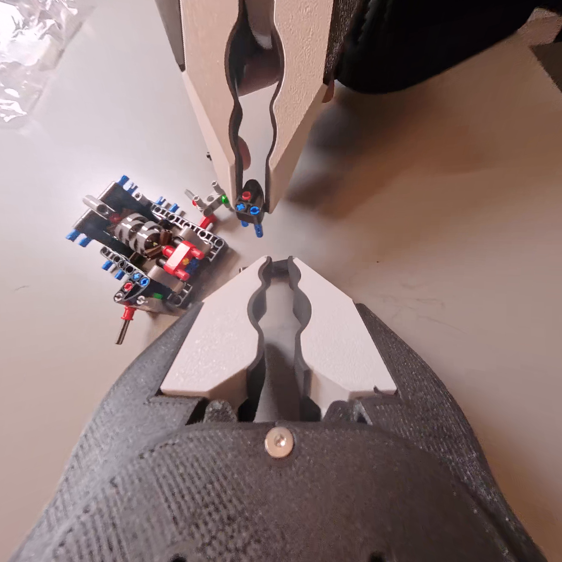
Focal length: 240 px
Range to pixel [45, 125]? Report lengths in m. Leave out the unit. 0.255
Which is the more distant of the plastic bag near [27, 45] and the part-built model near [149, 243]? plastic bag
How far off is pixel [289, 126] from whoever took this picture? Report lengths in m. Leave out the unit. 0.114
In this picture, how far from the camera is pixel [61, 130]? Report lengths in m. Leave out the unit. 0.248
Length of the straight line joining pixel [52, 128] and the part-built model near [149, 243]? Report lengths in m. Leave out the unit. 0.233
